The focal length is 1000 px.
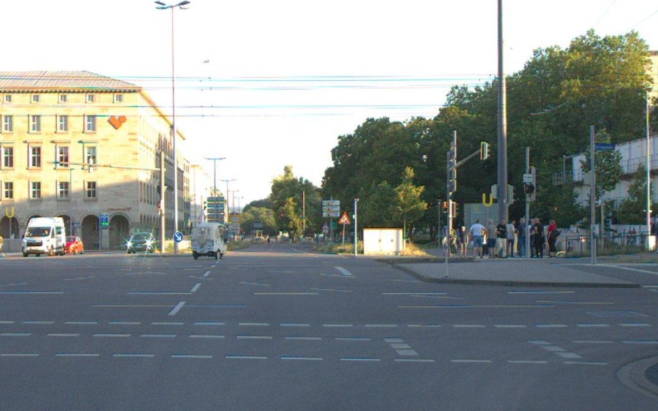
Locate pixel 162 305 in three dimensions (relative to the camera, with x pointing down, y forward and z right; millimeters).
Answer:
(1868, 19501, -3282)

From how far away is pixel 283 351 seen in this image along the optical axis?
41.7ft

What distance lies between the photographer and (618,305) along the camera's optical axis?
19580mm

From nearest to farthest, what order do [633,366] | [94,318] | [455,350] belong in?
[633,366]
[455,350]
[94,318]

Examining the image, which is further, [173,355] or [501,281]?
[501,281]

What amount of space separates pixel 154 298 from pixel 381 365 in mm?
10415

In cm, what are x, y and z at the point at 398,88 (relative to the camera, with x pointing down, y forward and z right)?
(-437, 3946, 274)

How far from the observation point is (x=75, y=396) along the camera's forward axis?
30.1ft

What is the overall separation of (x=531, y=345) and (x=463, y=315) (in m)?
4.11

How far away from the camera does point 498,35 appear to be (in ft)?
154

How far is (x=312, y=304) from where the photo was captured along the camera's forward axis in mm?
19877

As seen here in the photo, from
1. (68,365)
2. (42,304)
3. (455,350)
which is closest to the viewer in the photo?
(68,365)

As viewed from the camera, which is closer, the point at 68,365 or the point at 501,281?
the point at 68,365

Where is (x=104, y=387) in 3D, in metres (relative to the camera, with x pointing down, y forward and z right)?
(1.71, 9.68, -2.21)

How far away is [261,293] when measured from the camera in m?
22.8

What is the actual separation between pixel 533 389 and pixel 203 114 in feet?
97.4

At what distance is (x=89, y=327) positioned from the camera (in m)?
15.3

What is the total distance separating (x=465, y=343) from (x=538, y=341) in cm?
119

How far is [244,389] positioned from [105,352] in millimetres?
3162

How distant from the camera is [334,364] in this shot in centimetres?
1166

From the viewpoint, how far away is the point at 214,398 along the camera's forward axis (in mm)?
9164

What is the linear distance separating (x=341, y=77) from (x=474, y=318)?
789 inches

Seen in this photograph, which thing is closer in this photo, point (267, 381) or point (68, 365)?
point (267, 381)
